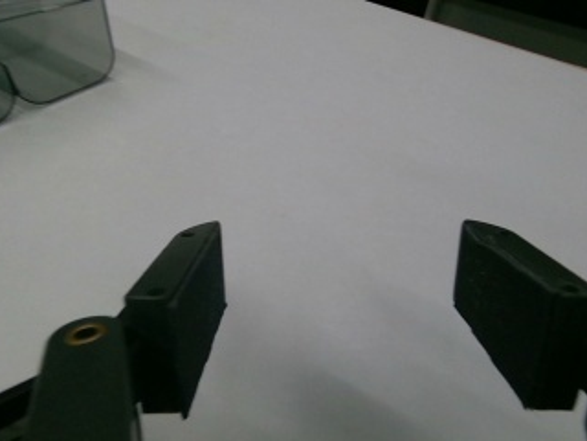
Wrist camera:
Q: Of the two, pixel (547, 39) and pixel (193, 177), which is closest to the camera? Answer in a sentence.
A: In this photo, of pixel (547, 39) and pixel (193, 177), the one closer to the camera is pixel (193, 177).
Q: Find the depth of pixel (580, 98). Give it in centimeters. Answer in a sentence.
A: In this image, the depth of pixel (580, 98) is roughly 30.3 centimeters.
Q: the depth at the box located at (8, 56) (centimeters)? Answer in a sentence.
A: The distance between the lens and the box located at (8, 56) is 18.9 centimeters.
Q: From where this photo was taken, how far away is pixel (351, 340) (centimeters)? Answer in a sentence.
A: The camera's distance to pixel (351, 340) comes out to 13.7 centimeters.
Q: In this picture, how far from the camera is pixel (92, 285) (centimeters)? Answer in a sentence.
A: The camera is separated from pixel (92, 285) by 14.2 centimeters.
Q: What's the distance to pixel (37, 258) from the camera position (centimeters)? Answer in a sentence.
A: Looking through the camera, pixel (37, 258) is about 14.8 centimeters away.
Q: Work out how far pixel (277, 335) is from the camera's viewpoint. Give it in centimeters. Answer in a sentence.
A: The depth of pixel (277, 335) is 13.6 centimeters.
